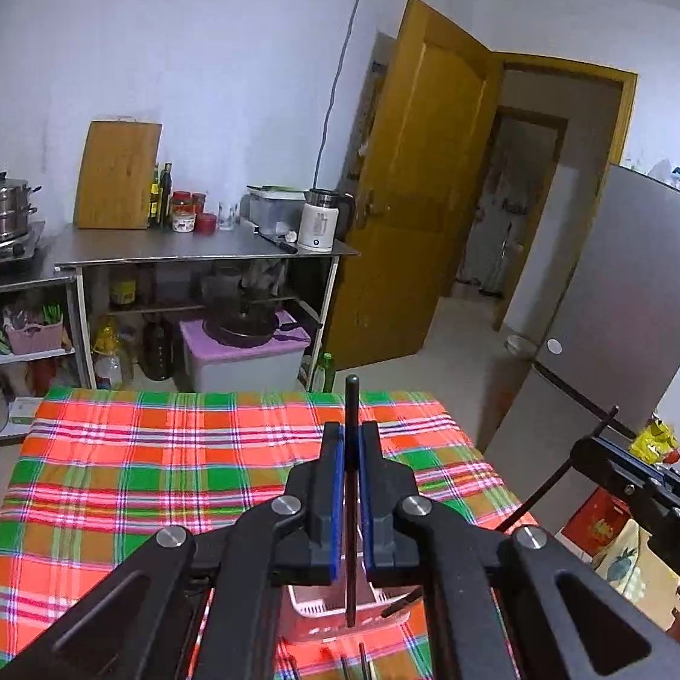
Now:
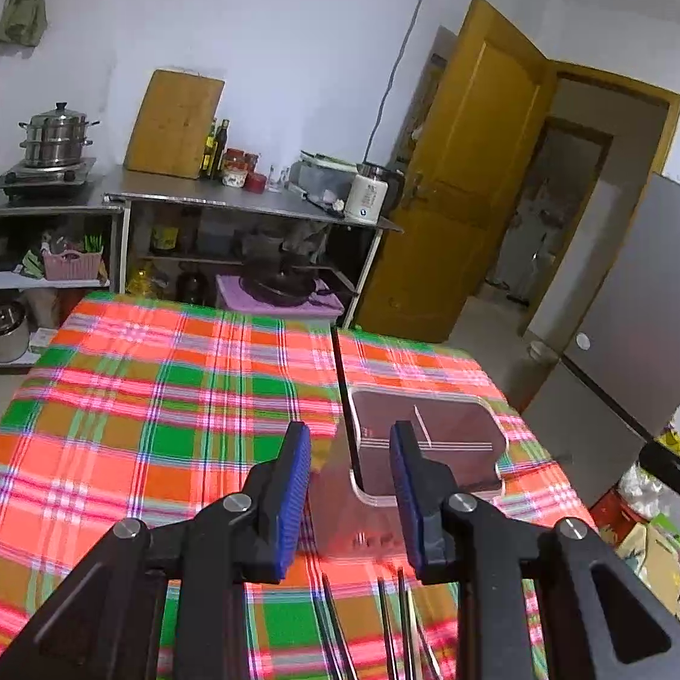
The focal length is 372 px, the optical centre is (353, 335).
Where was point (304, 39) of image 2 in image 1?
[238, 67]
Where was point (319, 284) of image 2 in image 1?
[283, 317]
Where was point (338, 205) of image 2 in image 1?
[291, 237]
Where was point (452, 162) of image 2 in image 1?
[403, 173]
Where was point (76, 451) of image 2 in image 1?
[62, 569]
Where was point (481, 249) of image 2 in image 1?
[444, 255]
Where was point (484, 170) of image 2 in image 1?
[438, 176]
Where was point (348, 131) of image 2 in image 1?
[295, 153]
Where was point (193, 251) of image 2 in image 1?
[154, 301]
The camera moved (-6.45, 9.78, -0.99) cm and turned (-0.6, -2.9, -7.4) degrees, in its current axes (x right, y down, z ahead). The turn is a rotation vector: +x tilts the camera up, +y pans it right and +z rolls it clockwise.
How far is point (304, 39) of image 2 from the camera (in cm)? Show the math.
Match in image 1: (238, 67)
Lens distortion: too large to triangulate
Depth ≈ 125.1 cm
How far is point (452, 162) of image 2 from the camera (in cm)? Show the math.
Match in image 1: (403, 173)
Lens distortion: too large to triangulate
Depth ≈ 161.3 cm
